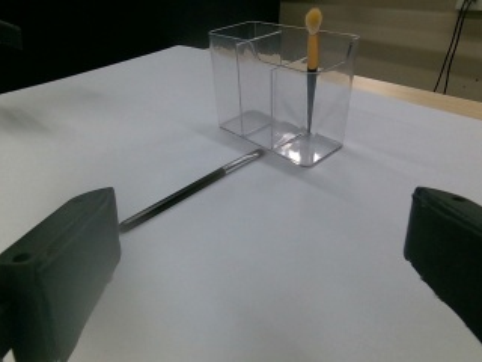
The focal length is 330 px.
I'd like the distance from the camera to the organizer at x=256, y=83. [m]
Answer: 0.286 m
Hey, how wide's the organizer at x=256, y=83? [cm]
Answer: 13.3 cm
